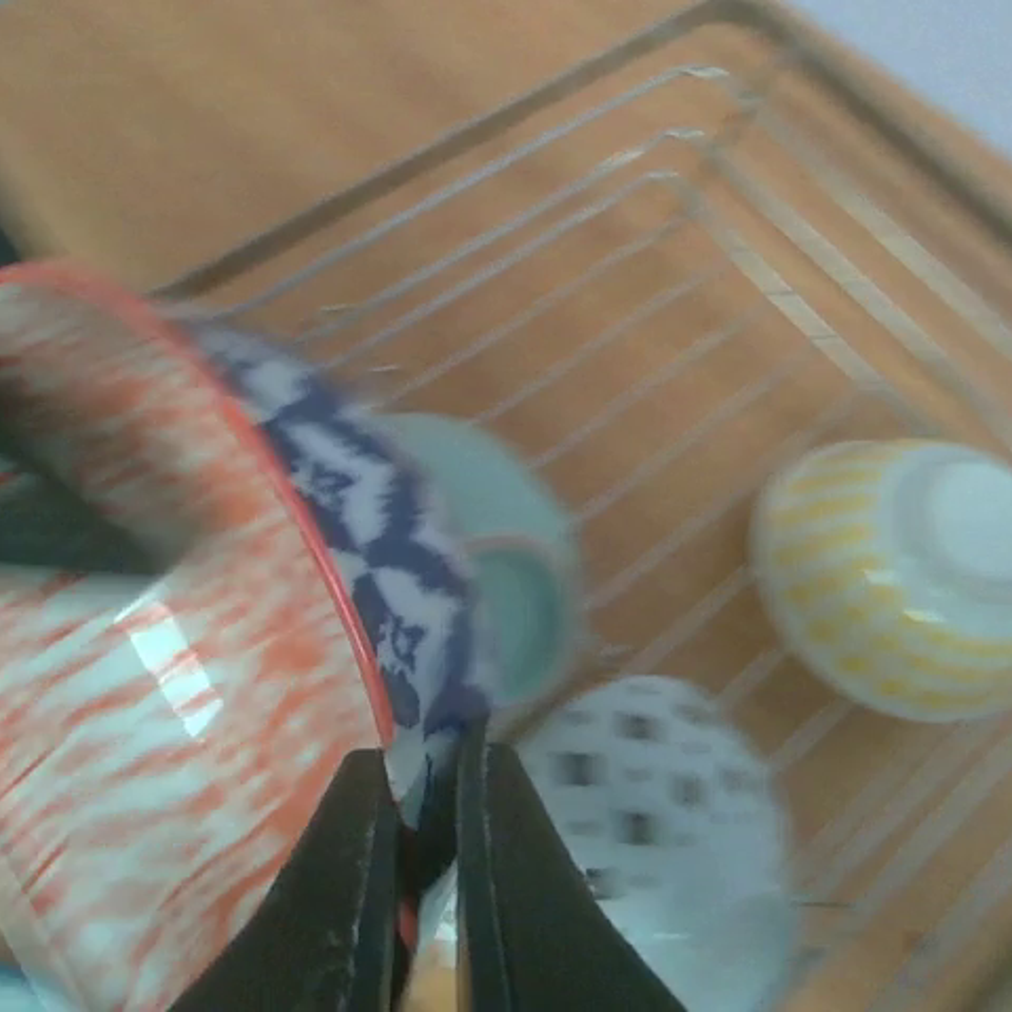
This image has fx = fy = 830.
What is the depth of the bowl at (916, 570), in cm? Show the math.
Actual size ≈ 10.9 cm
Edges: (915, 441), (915, 719)
Size in the image = 719 - 441 = 278 px
Distance = focal length × actual size / size in the image = 830 × 10.9 / 278 = 32.5 cm
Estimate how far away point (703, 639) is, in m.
0.355
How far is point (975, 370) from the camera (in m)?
0.422
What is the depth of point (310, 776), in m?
0.120
